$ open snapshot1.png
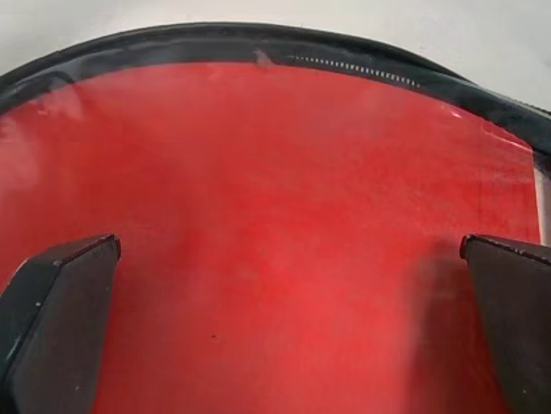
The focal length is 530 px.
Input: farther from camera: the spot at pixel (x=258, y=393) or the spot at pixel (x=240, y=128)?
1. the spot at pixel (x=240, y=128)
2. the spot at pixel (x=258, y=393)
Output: 1
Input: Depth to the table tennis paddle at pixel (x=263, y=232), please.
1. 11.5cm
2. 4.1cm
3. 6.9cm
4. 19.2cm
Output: 1
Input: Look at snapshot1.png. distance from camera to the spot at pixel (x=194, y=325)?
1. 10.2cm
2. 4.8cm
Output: 1
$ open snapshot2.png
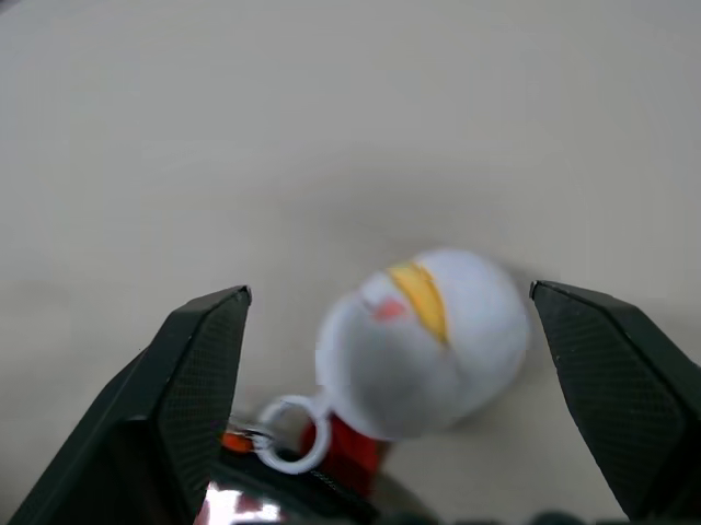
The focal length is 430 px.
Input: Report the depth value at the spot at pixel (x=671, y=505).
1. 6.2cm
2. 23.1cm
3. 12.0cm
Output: 1
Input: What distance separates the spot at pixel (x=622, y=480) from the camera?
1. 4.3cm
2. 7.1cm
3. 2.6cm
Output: 2
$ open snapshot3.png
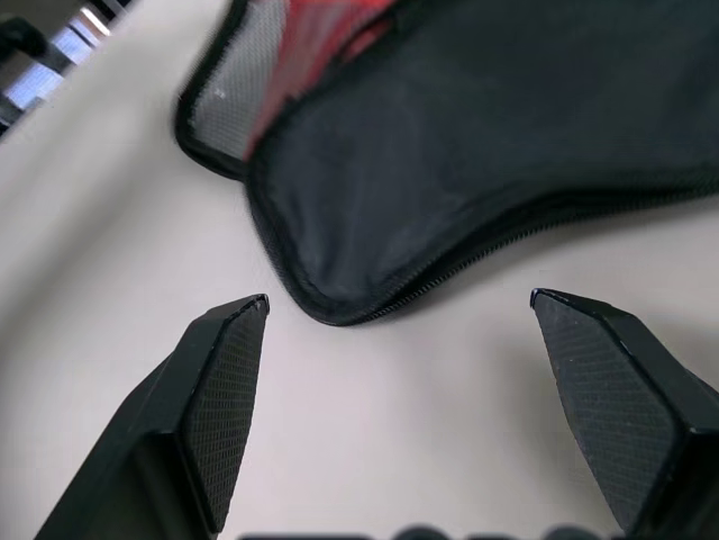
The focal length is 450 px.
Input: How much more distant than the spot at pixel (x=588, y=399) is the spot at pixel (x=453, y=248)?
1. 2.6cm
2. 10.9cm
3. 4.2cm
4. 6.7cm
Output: 4
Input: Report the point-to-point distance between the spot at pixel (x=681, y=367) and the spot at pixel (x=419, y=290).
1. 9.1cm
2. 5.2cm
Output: 1
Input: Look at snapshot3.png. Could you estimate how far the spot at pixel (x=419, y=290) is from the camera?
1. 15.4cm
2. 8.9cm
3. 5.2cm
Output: 1
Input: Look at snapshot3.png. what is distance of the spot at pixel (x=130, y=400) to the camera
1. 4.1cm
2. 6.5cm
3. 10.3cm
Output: 2
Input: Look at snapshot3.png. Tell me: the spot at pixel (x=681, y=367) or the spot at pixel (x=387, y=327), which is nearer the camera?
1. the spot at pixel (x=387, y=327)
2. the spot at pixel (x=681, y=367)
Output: 2
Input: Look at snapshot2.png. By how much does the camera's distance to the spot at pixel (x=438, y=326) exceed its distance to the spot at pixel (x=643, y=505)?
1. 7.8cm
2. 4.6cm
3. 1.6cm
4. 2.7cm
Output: 2
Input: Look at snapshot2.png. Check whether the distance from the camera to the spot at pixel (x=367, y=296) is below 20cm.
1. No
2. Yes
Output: 2
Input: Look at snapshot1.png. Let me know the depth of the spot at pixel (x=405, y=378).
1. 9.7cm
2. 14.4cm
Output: 1
